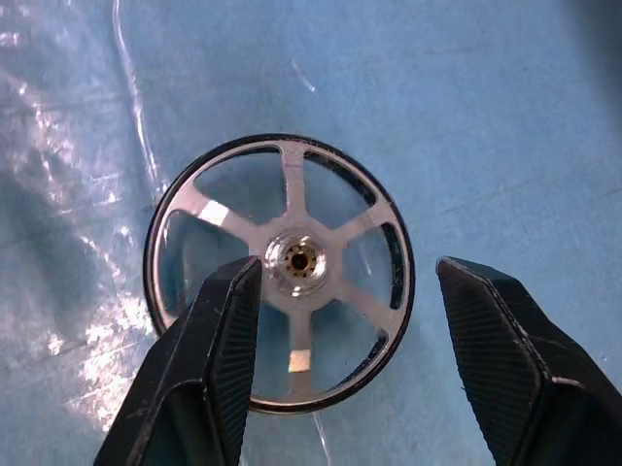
- Which is nearer to the camera, would you say: the spot at 339,130 or the spoked rotor @ 283,275?
- The spoked rotor @ 283,275.
- Which is nearer to the camera, would you say: the spot at 499,244 or the spot at 24,46?
- The spot at 24,46.
- Which is nearer to the camera, would you say: the spot at 139,30 or the spot at 464,264?
- The spot at 464,264.
- What depth does the camera see the spot at 186,65 at?
- 0.145 meters.
- If I'm looking through this camera, how far away is the spot at 233,89?
- 0.150 meters.
